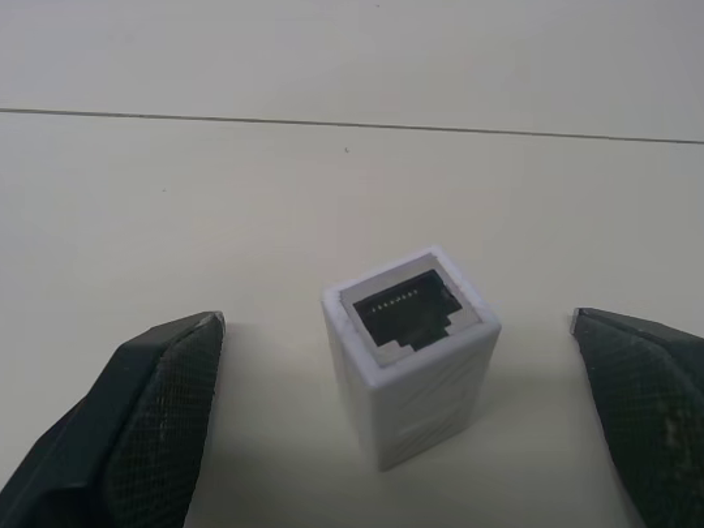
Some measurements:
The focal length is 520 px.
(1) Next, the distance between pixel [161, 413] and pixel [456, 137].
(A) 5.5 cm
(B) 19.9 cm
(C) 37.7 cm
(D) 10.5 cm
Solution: D
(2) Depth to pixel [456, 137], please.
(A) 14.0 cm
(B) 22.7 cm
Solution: A
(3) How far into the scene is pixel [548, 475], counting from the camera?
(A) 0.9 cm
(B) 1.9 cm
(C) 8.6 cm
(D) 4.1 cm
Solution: C
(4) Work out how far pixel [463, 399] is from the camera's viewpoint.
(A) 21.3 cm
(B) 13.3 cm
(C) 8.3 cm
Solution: C
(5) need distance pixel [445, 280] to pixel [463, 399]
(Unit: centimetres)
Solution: 2.0 cm
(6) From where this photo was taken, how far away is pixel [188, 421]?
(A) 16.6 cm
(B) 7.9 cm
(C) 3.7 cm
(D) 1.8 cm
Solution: B
